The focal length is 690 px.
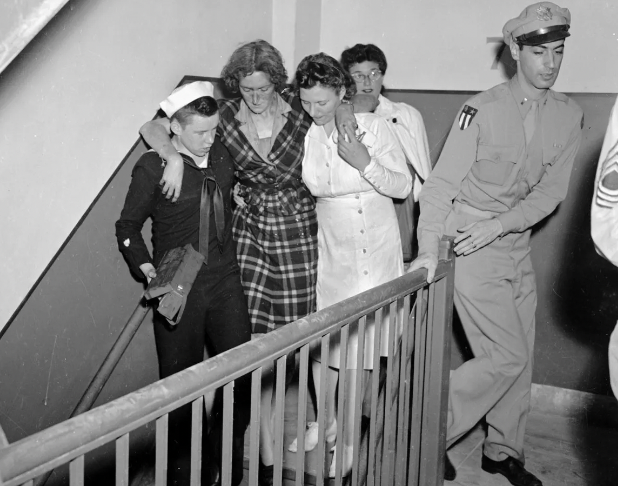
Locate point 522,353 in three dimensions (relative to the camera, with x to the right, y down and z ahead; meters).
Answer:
(0.90, 0.46, 2.88)

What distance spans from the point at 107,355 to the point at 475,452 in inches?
70.7

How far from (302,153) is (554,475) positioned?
184 cm

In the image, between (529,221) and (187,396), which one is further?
(529,221)

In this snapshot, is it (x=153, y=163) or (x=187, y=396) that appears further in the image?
(x=153, y=163)

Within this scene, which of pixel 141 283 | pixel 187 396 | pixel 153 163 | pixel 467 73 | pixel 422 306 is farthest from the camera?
pixel 467 73

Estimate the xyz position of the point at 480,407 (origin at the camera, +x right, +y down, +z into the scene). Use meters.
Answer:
(0.72, 0.69, 2.87)

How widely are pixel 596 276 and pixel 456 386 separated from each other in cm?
123

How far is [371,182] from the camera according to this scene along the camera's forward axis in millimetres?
2723

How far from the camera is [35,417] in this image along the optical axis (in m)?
2.63

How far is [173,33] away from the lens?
9.95 feet

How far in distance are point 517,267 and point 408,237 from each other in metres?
0.58

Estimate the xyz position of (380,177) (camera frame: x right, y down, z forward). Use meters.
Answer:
(0.28, -0.26, 2.70)

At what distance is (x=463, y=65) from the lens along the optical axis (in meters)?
3.75

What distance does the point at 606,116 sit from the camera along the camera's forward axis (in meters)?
3.47

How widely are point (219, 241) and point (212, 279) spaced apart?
15 centimetres

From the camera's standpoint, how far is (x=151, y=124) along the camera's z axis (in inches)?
112

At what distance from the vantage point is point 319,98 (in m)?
2.72

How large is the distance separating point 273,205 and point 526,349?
1.23 meters

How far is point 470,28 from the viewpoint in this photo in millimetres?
3705

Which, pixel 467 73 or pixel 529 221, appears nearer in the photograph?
pixel 529 221

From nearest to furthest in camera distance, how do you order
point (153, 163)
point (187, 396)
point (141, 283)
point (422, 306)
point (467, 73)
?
point (187, 396) → point (422, 306) → point (153, 163) → point (141, 283) → point (467, 73)

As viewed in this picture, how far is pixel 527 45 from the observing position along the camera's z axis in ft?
8.87
